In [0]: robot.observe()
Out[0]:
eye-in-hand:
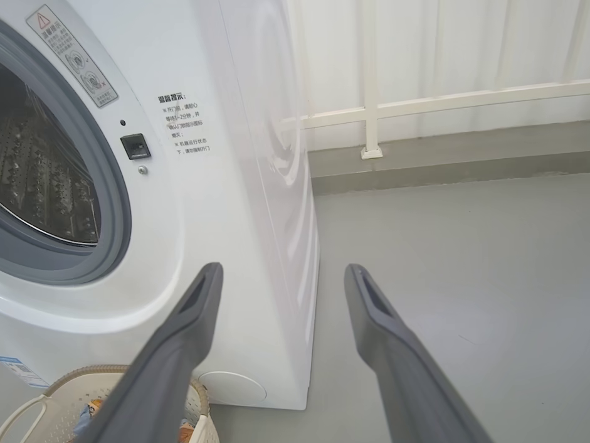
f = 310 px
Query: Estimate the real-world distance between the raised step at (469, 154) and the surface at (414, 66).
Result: 328 mm.
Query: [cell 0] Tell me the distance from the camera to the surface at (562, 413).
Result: 436 mm.
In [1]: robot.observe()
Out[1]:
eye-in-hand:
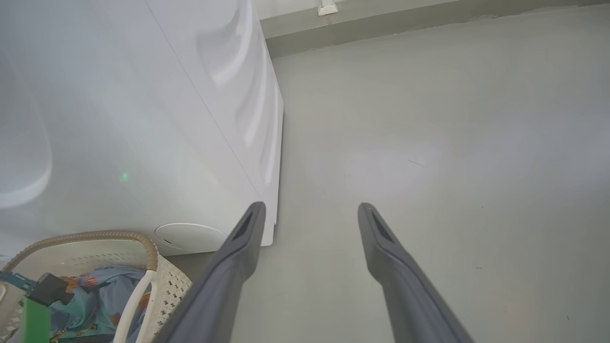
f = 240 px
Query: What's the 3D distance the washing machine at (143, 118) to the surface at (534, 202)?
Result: 557 mm.
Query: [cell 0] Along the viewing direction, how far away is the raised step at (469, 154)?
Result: 1009 mm.
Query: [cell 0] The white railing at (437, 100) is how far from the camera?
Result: 957 mm.
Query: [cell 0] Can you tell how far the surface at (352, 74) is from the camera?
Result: 929 mm.
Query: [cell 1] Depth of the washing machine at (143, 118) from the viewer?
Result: 177 mm.
